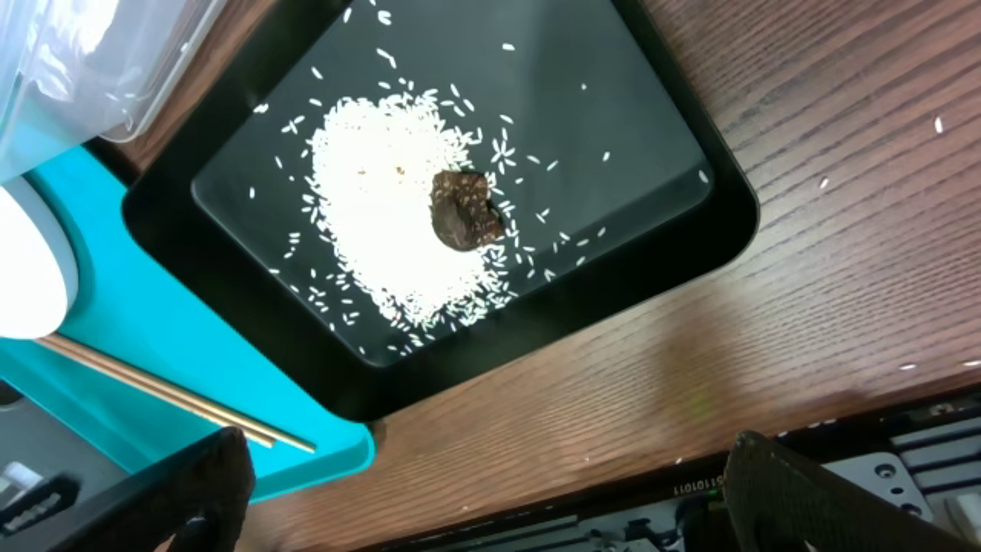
Guess how far the black tray at (685,216) is from the lens. Measure in inches.
About 9.4 inches.
Is the black tray at (685,216) to the gripper's left or to its right?
Right.
